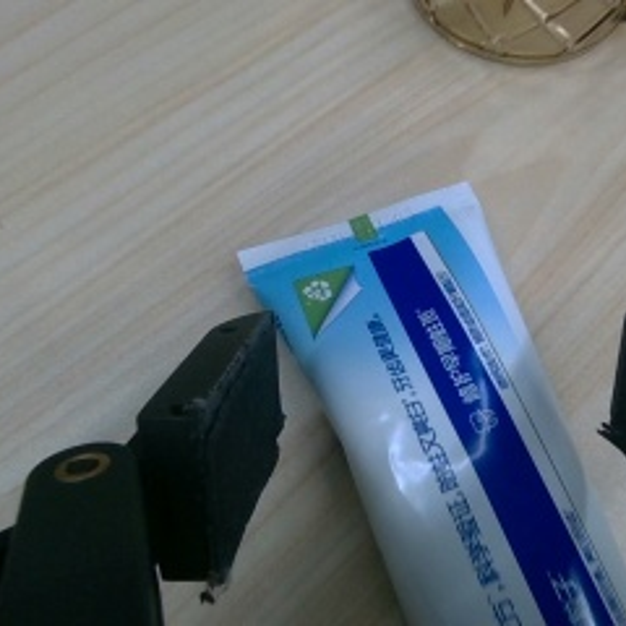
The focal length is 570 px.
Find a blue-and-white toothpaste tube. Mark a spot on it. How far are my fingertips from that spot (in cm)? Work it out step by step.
Where the fingertips would meet: at (447, 350), depth ≈ 11.4 cm
Blue-and-white toothpaste tube: at (384, 290), depth ≈ 12.2 cm
Ahead = object depth - fingertip depth = 12.2 - 11.4 = 0.8 cm
Right of the fingertips ≈ -1.3 cm
Down from the fingertips ≈ -1.2 cm
Straight-line distance = √(ahead² + right² + down²) = √(0.8² + (-1.3)² + (-1.2)²) = 1.9 cm
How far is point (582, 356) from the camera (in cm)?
13.8
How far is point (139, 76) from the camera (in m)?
0.158
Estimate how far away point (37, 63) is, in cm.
15.7
